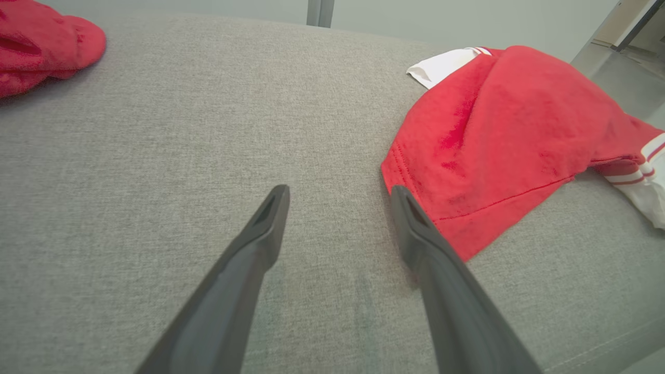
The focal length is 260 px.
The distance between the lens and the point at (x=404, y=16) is 716 millimeters.
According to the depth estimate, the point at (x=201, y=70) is 233 millimeters from the camera.
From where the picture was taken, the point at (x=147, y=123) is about 181 millimeters away.
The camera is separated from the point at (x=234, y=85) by 226 millimeters.
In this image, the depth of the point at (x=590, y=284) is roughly 180 millimeters.
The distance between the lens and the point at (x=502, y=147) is 199 millimeters.
